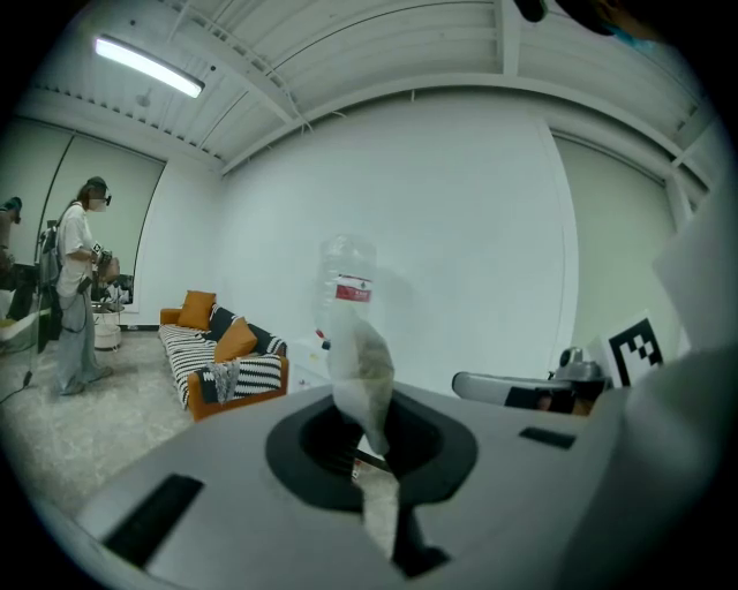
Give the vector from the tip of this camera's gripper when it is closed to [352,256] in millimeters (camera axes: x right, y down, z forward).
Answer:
(-75, -214, 606)

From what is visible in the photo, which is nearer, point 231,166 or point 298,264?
point 298,264

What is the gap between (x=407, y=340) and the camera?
85.7 centimetres

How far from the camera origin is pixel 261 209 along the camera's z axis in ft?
5.093

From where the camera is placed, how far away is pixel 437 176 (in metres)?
0.862

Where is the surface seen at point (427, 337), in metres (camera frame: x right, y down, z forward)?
(0.290, 0.209, 0.819)

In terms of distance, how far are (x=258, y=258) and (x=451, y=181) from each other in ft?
5.436

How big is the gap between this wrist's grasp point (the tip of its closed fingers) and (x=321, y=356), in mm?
626

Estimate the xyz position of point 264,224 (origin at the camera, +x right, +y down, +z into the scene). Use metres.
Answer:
(-1.013, -0.692, 1.490)

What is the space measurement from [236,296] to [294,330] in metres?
0.968

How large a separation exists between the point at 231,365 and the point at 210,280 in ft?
6.451

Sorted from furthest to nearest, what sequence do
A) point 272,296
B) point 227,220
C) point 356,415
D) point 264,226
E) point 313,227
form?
point 227,220
point 264,226
point 272,296
point 313,227
point 356,415

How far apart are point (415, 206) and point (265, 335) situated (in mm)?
1411

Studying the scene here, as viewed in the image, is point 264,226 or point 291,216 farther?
point 264,226

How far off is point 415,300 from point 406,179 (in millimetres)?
739

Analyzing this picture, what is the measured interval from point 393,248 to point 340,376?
919 mm

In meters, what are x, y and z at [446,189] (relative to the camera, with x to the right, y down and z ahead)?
(0.437, -0.587, 0.837)

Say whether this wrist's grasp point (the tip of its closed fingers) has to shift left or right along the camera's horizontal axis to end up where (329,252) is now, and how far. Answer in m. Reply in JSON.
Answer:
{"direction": "left", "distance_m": 0.176}

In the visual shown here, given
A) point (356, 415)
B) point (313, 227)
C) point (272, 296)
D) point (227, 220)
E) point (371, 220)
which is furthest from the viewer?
point (227, 220)

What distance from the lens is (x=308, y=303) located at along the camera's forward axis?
45.54 inches

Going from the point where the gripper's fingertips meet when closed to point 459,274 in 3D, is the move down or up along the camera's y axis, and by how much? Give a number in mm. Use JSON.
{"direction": "up", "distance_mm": 150}

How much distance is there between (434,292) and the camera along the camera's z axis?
0.825m

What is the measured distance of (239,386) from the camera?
0.783 m

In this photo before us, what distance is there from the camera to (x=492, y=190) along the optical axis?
73.6 cm

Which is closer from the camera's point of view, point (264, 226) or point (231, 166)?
point (264, 226)

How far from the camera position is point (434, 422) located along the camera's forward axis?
0.186 ft

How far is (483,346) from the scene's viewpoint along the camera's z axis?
711 millimetres
